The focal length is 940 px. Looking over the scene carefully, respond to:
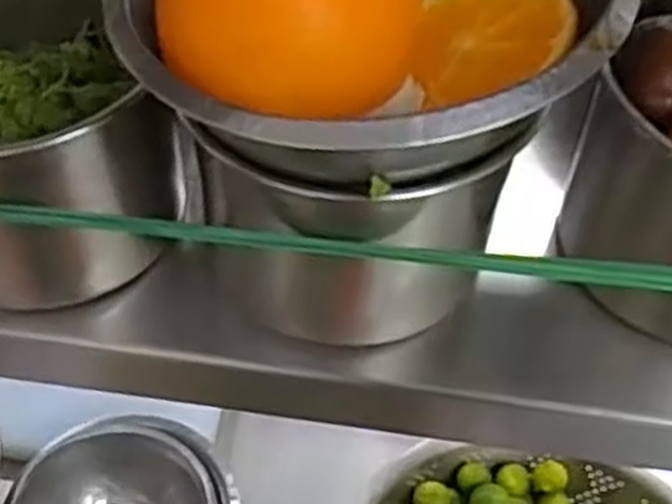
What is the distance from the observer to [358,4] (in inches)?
10.39

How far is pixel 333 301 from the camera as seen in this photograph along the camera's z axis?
0.354 metres

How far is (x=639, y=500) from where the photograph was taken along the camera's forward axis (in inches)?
27.32

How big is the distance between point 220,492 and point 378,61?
1.527 feet

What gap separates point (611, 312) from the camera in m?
0.372

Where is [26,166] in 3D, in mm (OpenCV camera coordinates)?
(-105, -28, 311)

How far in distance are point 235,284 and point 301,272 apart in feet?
0.087

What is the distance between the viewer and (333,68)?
263mm

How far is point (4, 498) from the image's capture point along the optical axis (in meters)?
0.647

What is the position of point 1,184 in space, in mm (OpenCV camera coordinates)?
(-114, -23, 312)

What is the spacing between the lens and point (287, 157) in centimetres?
29.8

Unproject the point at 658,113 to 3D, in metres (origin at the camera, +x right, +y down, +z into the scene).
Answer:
(0.101, -0.043, 0.309)

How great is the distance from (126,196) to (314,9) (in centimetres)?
11.5

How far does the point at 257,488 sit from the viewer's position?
76.4 cm

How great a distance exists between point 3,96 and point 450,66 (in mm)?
170

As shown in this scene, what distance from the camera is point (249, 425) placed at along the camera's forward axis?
0.783 meters
